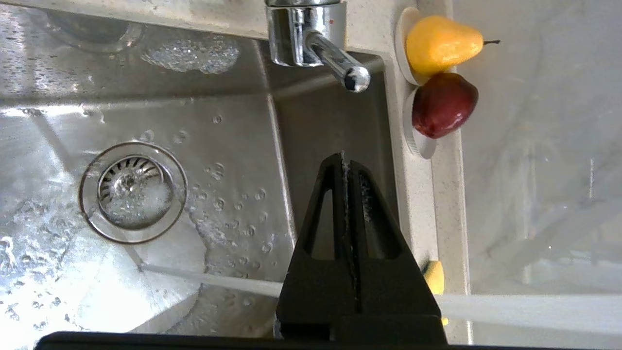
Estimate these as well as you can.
Q1. I'd like to know the distance between the surface at 402,122 and the surface at 469,131. In inches, please.
A1. about 4.8 inches

Q2. How far is the surface at 34,110 from me, looking through this camera? In inches, please.
A2. about 12.7 inches

Q3. Which is at less depth: the surface at 177,306 or the surface at 255,253?
A3. the surface at 177,306

Q4. Nearer to camera: the surface at 160,154, or the surface at 469,131?
A4. the surface at 160,154

Q5. Please estimate how far the surface at 160,154 lies from the surface at 255,253. In inches, please.
A5. about 8.8 inches

Q6. What's the camera depth reading for the surface at 441,183? In inches, please.
A6. about 20.4 inches

Q7. From where this photo was taken, how far away is the surface at 402,122? In inches, please.
A7. about 17.8 inches

